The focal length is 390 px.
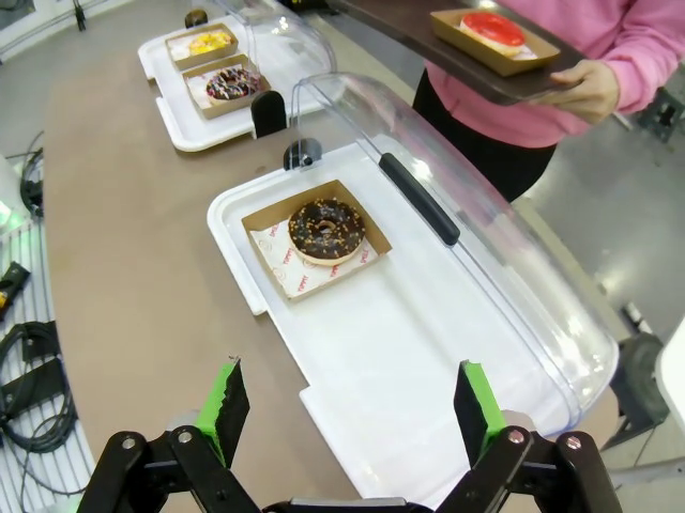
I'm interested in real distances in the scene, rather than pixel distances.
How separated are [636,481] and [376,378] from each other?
0.755 metres

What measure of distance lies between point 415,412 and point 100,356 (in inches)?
14.86

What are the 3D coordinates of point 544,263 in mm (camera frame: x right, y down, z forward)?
(168, -1, 295)

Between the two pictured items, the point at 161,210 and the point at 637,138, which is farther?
the point at 637,138

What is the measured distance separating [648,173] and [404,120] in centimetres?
269.3

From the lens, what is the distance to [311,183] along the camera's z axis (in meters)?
0.531

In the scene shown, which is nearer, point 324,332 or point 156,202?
point 324,332

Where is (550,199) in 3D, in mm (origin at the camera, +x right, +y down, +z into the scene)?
(1088, -346, 1818)

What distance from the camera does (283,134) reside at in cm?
60.1

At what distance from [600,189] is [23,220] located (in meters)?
2.569

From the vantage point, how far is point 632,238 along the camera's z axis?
5.680ft

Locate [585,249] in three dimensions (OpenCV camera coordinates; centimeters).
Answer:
(120.8, -7.8, 167.1)

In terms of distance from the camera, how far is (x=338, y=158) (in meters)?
0.550

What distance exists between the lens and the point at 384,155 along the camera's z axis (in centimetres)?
30.7

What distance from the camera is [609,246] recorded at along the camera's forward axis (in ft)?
5.554

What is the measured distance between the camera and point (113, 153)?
567mm

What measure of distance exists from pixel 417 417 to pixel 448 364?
0.236 feet

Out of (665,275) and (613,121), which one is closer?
(665,275)

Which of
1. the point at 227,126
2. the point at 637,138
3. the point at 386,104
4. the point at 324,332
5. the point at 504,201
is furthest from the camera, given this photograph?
the point at 637,138

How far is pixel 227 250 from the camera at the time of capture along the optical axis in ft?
1.488

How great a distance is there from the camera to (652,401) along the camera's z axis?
879mm

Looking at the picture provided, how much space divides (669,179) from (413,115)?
2.894 meters

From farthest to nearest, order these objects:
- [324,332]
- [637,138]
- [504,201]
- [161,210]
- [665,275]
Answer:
[637,138] > [665,275] > [161,210] > [324,332] > [504,201]
